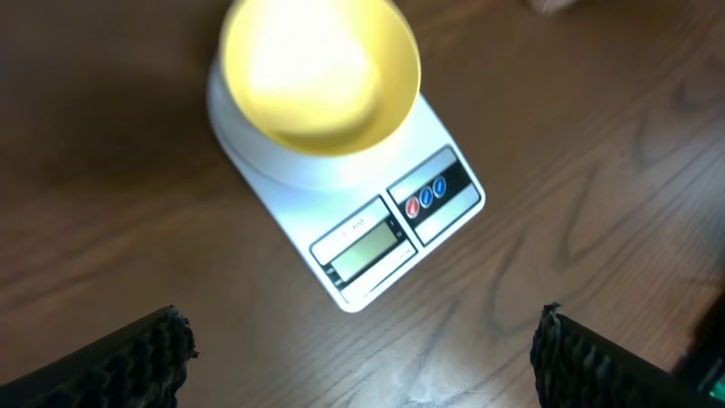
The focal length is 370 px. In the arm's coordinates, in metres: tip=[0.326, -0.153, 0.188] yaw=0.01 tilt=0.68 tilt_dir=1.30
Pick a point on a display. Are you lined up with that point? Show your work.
Display: at (368, 248)
Going straight down, the gripper lands at: (308, 295)
Offset right in the picture ≈ 0.041 m
Offset up in the picture ≈ 0.036 m
Picture right, in the arm's axes = (cos(yaw), sin(yaw)) = (cos(0.01), sin(0.01)) = (1.000, 0.010)
Picture up, in the arm's axes = (-sin(yaw), cos(yaw)) = (-0.010, 1.000)
Move = offset right × picture right + offset up × picture up = 0.041 × (1.000, 0.010) + 0.036 × (-0.010, 1.000) = (0.041, 0.036) m
Target = tip + move = (0.326, -0.153) + (0.041, 0.036) = (0.367, -0.117) m
Distance to move = √(0.041² + 0.036²) = 0.055 m
Lined up (within 0.02 m)? 0.055 ≥ 0.02, so no
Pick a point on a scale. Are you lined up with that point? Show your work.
Scale: at (366, 207)
Going straight down, the gripper lands at: (308, 295)
Offset right in the picture ≈ 0.039 m
Offset up in the picture ≈ 0.066 m
Picture right, in the arm's axes = (cos(yaw), sin(yaw)) = (cos(0.01), sin(0.01)) = (1.000, 0.010)
Picture up, in the arm's axes = (-sin(yaw), cos(yaw)) = (-0.010, 1.000)
Move = offset right × picture right + offset up × picture up = 0.039 × (1.000, 0.010) + 0.066 × (-0.010, 1.000) = (0.038, 0.066) m
Target = tip + move = (0.326, -0.153) + (0.038, 0.066) = (0.364, -0.087) m
Distance to move = √(0.038² + 0.066²) = 0.076 m
Lined up (within 0.02 m)? 0.076 ≥ 0.02, so no
